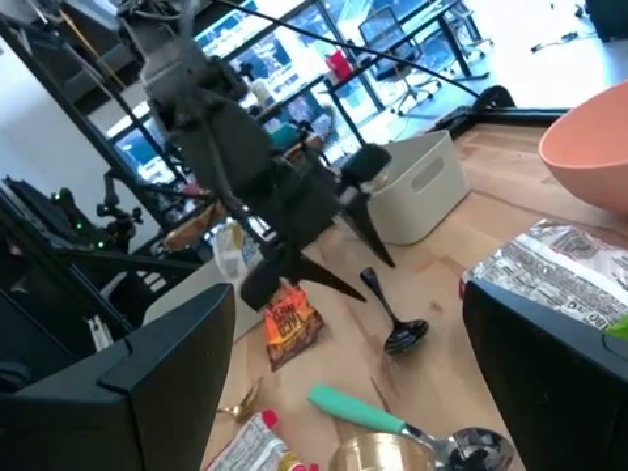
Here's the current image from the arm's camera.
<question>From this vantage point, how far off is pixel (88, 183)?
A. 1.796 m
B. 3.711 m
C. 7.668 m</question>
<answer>B</answer>
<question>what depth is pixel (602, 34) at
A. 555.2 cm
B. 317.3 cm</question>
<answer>B</answer>
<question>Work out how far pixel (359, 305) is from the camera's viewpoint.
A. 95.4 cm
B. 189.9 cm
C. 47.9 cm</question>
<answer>C</answer>
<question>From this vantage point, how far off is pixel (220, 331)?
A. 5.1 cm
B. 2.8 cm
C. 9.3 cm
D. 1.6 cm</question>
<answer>C</answer>
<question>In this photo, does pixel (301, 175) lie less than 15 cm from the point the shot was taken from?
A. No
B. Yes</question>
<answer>A</answer>
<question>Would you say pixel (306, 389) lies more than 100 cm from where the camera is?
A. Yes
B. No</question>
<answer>B</answer>
